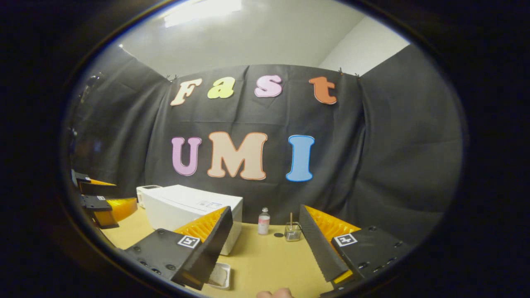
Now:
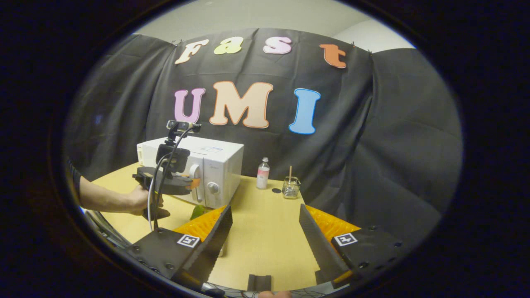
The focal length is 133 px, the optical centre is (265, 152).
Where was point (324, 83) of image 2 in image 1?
[317, 125]
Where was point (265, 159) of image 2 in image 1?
[264, 209]
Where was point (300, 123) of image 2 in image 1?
[297, 172]
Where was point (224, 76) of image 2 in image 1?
[219, 125]
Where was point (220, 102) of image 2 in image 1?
[216, 154]
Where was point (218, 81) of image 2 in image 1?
[213, 131]
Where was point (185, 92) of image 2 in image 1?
[182, 140]
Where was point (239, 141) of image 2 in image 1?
[237, 193]
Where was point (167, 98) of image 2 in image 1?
[165, 143]
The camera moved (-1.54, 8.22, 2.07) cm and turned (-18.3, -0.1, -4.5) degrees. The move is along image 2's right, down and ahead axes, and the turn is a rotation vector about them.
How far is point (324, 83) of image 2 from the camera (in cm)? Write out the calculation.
Match in image 1: (317, 125)
Lens distortion: too large to triangulate
Depth by eye ≈ 65.5 cm
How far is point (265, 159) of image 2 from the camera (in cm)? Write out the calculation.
Match in image 1: (264, 209)
Lens distortion: too large to triangulate
Depth by eye ≈ 69.4 cm
